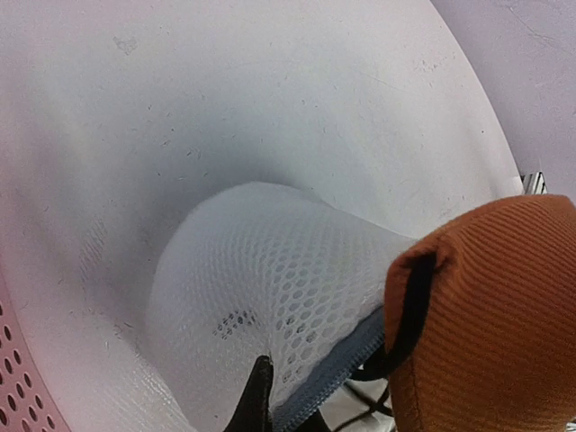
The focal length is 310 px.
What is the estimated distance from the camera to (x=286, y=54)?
0.24 m

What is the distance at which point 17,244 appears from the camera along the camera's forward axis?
0.467 ft

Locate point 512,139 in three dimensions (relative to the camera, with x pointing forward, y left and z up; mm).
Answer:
(450, -432, 133)

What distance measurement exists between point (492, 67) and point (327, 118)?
40.8cm

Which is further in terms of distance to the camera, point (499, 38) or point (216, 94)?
point (499, 38)

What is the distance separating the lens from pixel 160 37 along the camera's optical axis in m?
0.20

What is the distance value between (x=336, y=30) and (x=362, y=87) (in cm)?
6.9

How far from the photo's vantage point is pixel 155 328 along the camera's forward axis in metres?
0.16

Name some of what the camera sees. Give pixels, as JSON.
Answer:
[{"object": "dark strap", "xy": [411, 307]}]

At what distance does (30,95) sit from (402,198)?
0.33 metres

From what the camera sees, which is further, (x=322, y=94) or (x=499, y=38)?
(x=499, y=38)

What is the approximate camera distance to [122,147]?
180 millimetres

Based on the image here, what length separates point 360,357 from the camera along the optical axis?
0.07m

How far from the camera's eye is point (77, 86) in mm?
168

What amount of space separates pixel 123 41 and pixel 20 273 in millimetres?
176

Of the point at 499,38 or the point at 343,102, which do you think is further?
the point at 499,38

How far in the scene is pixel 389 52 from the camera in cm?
30.8

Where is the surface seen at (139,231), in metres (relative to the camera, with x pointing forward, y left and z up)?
(0.180, 0.089, -0.013)
